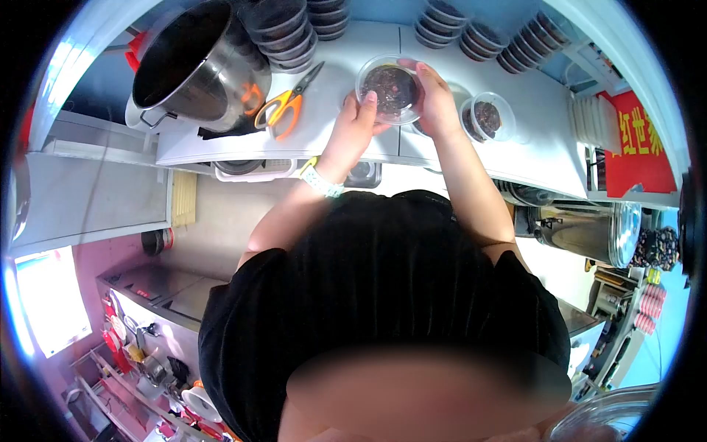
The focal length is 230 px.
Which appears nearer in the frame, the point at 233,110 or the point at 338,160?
the point at 338,160

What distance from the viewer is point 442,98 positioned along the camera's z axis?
269 mm

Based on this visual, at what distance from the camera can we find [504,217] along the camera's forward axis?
31.0cm

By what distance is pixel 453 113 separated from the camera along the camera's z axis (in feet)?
0.903

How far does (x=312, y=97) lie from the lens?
1.462ft

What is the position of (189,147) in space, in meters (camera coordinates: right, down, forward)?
(-0.442, -0.205, 0.474)

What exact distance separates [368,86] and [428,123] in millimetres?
110

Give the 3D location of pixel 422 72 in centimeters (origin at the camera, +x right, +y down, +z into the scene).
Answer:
(10.2, -21.9, 26.3)

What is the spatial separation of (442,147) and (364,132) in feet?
0.399

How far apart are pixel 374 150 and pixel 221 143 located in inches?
14.96

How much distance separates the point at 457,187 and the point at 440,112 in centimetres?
12.0

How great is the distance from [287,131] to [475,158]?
37.6 centimetres

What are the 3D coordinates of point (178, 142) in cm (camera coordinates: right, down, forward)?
(-48.2, -22.4, 46.4)

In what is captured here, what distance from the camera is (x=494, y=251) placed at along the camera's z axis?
29.4cm

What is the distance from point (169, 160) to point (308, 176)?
20.37 inches

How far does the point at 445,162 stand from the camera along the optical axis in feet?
1.069

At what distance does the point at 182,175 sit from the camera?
1.180 metres

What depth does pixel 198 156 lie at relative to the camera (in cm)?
48.8

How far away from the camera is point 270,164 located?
2.894ft
